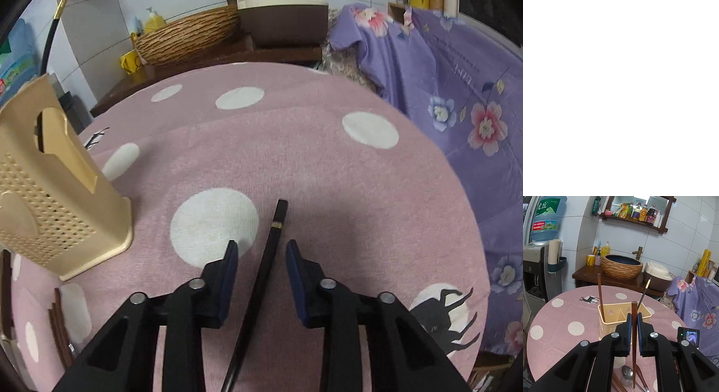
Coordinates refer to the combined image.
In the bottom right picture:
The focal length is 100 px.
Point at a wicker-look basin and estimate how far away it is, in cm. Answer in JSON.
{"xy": [622, 267], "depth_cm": 72.8}
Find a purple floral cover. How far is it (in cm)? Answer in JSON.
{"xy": [715, 315], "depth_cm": 63.8}
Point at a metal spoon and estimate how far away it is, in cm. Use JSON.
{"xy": [627, 373], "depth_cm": 21.7}
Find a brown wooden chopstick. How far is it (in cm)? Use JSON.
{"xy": [634, 345], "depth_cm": 12.3}
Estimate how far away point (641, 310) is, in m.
0.313
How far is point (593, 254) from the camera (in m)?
0.993
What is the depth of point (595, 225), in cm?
84.0
